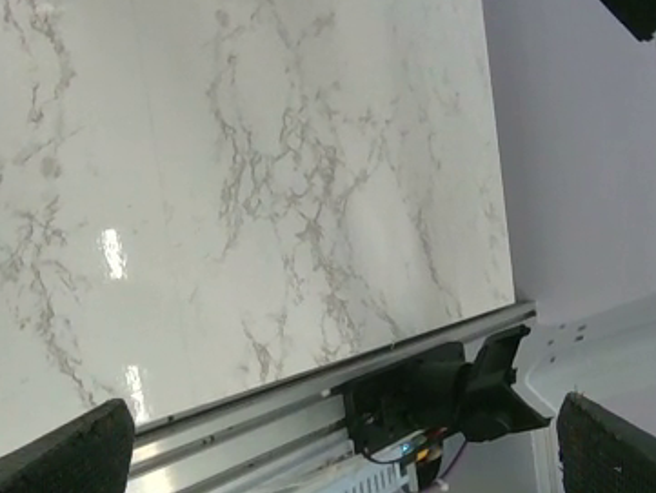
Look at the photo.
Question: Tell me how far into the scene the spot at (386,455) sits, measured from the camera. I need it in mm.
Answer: Around 647 millimeters.

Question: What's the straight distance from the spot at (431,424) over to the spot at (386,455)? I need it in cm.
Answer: Around 5.1 centimeters.

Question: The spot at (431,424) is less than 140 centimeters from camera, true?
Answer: Yes.

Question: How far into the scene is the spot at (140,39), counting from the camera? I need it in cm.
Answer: Around 49.9 centimeters.

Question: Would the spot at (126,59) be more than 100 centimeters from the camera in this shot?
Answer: No.

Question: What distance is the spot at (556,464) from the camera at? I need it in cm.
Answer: Around 89.2 centimeters.

